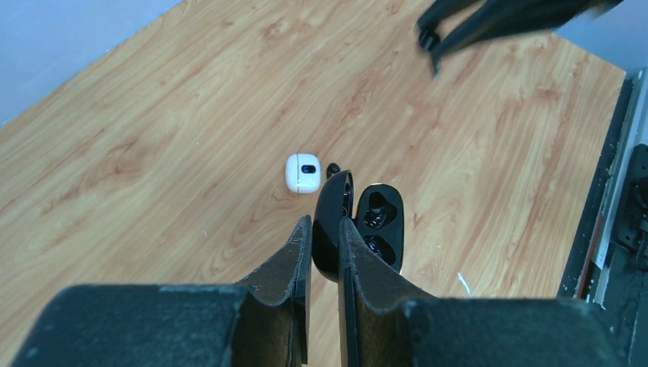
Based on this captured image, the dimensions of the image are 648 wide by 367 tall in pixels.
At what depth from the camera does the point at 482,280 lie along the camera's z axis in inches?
16.53

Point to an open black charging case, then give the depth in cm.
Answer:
(380, 225), 15.4 cm

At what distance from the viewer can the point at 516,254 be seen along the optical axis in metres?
0.441

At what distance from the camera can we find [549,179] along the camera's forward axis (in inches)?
19.61

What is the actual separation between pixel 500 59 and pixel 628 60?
29.2 cm

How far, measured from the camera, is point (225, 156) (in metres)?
0.440

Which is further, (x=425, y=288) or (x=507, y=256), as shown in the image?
(x=507, y=256)

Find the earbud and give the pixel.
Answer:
[333, 168]

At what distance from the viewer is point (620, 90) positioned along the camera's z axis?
60.2 cm

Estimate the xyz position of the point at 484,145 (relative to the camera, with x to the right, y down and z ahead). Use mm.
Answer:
(238, -63, 506)

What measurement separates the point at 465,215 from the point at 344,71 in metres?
0.286

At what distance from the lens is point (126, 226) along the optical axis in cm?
38.6

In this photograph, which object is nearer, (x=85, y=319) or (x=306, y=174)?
(x=85, y=319)

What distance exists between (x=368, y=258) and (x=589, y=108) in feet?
2.181

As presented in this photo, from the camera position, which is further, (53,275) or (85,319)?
(53,275)

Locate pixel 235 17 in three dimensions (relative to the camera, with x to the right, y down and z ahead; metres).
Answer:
(-0.155, -0.279, 0.540)

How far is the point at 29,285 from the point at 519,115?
0.697m

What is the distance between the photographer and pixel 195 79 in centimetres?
48.1

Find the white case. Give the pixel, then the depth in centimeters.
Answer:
[303, 172], 42.0 centimeters

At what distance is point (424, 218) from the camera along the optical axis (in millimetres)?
444
